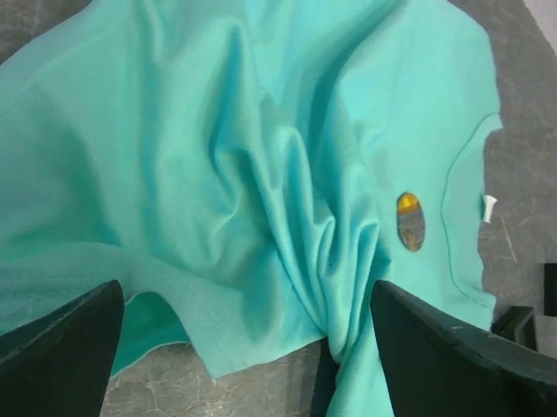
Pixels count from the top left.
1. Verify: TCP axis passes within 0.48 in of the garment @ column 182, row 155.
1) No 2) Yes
1
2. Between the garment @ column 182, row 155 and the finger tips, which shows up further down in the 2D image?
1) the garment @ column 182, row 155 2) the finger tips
2
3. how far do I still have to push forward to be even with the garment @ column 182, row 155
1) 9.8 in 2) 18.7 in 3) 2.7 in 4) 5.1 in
3
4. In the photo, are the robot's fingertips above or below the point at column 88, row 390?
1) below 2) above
2
